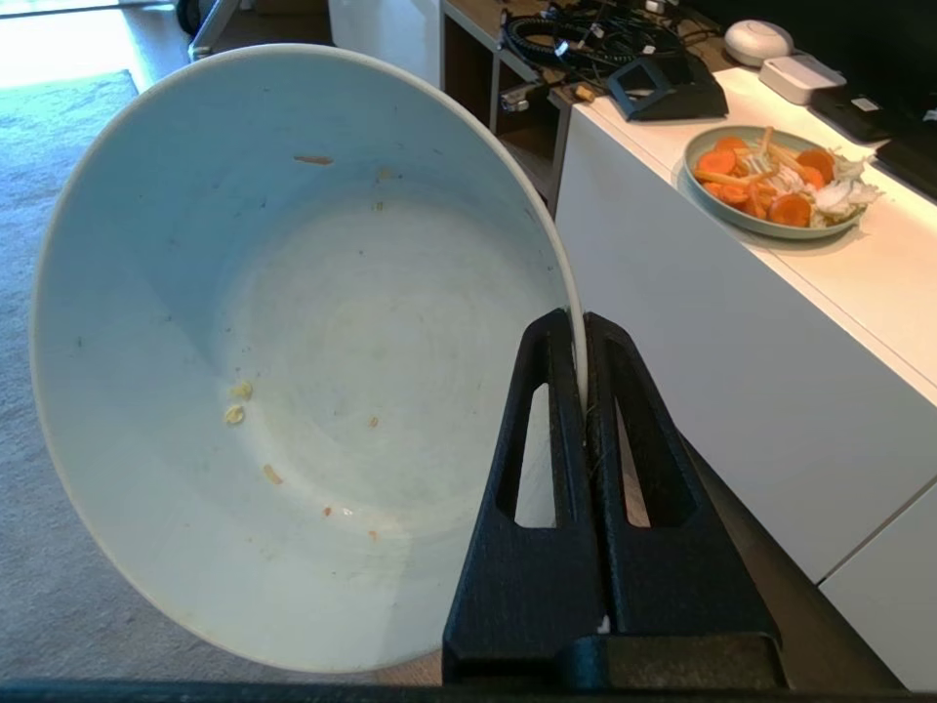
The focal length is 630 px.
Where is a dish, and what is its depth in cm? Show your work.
Position in the image: (811, 198)
Endpoints: (685, 156), (864, 210)
Apparent size = √((864 − 685)² + (210 − 156)²) = 187 px
Real size ≈ 19.6 cm
Depth = focal length × real size / apparent size = 630 × 19.6 / 187 = 66.0 cm
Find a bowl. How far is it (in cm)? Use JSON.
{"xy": [703, 143], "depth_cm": 71.9}
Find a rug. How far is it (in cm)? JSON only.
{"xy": [21, 608], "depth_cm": 72.2}
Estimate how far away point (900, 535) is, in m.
0.597
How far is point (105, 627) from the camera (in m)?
0.716
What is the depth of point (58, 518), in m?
0.797
